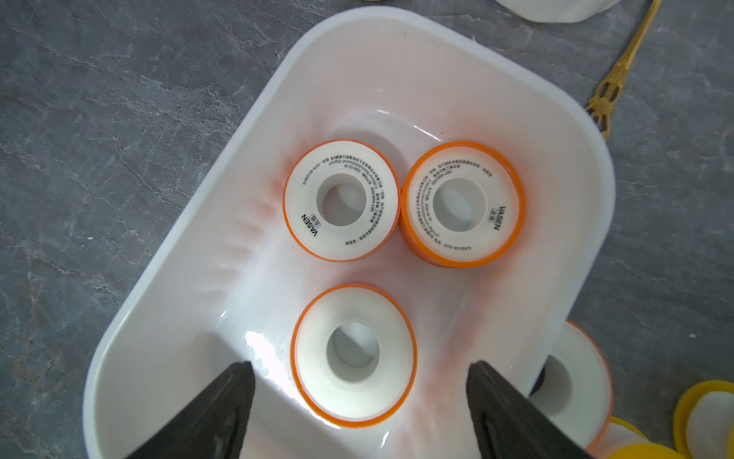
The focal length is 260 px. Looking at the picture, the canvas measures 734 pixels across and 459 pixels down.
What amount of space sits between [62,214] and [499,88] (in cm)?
31.4

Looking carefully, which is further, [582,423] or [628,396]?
[628,396]

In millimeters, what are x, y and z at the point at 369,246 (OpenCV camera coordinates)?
(6, 10, 149)

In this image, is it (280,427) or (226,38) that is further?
(226,38)

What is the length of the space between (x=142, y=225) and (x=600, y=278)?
0.322 m

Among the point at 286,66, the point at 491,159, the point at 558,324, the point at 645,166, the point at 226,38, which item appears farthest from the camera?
the point at 226,38

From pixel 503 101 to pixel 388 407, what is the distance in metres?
0.161

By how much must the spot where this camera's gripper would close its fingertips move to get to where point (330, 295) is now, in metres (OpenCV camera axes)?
(-0.018, -0.014, 0.055)

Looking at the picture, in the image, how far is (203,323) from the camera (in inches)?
6.62

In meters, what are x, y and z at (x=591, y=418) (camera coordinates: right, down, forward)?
(0.121, 0.092, 0.133)

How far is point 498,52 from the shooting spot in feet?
0.626

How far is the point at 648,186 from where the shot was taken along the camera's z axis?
0.561ft

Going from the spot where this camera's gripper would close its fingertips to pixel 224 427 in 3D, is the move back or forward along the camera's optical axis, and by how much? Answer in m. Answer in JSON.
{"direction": "back", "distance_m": 0.017}

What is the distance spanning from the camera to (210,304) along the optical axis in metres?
0.168

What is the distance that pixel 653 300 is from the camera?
0.162m

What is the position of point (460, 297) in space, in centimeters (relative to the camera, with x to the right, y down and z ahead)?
(6.4, 4.1, 16.4)

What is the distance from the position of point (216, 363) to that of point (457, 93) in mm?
217

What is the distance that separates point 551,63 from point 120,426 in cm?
32.9

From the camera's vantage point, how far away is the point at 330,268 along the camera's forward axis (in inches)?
6.91

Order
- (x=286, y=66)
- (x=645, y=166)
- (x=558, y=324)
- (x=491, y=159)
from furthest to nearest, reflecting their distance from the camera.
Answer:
(x=645, y=166) → (x=491, y=159) → (x=286, y=66) → (x=558, y=324)

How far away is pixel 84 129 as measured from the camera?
0.208 meters

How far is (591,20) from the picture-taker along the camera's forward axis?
0.188 meters

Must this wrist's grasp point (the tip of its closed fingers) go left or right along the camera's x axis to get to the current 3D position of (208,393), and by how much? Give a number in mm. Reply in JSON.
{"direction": "left", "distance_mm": 45}

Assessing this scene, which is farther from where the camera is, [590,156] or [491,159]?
[491,159]

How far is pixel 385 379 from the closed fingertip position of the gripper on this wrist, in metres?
0.056

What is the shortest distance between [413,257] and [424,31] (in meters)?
0.118

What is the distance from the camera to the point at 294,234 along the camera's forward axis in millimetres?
153
